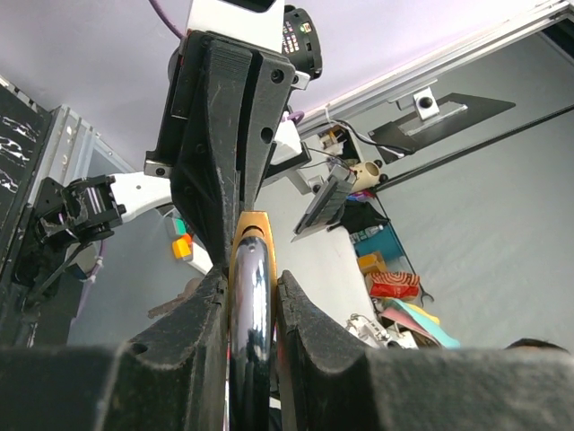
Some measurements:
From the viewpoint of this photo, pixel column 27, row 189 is fifty-eight centimetres away.
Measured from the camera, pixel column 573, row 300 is two hundred thirty-four centimetres away.
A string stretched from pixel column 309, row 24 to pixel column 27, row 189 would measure fifty-two centimetres.
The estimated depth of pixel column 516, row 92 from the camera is three hundred ten centimetres.
